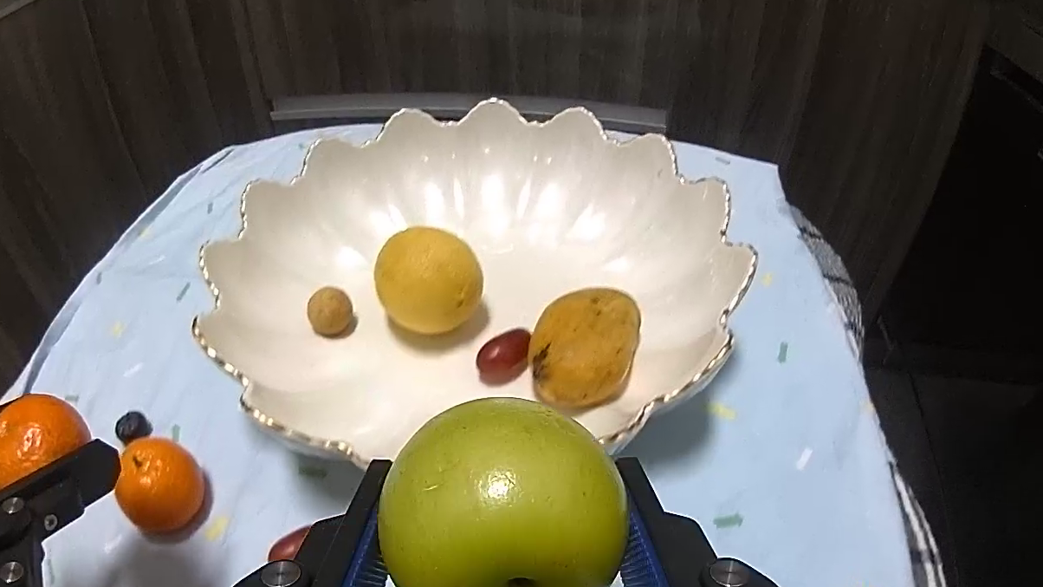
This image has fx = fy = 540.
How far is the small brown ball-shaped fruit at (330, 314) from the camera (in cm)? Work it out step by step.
True span ≈ 2.9 cm
Endpoints: (324, 286), (336, 337)
Apparent span = sqrt((336 - 324)^2 + (337 - 286)^2) = 52 px
Depth = focal length * true span / apparent span = 540 * 2.9 / 52 = 30.1 cm
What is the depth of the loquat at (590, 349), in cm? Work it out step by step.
True span ≈ 4.7 cm
Endpoints: (532, 334), (634, 361)
Apparent span = sqrt((634 - 532)^2 + (361 - 334)^2) = 106 px
Depth = focal length * true span / apparent span = 540 * 4.7 / 106 = 23.9 cm
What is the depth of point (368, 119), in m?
0.70
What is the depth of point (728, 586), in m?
0.07
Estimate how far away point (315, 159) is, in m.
0.32
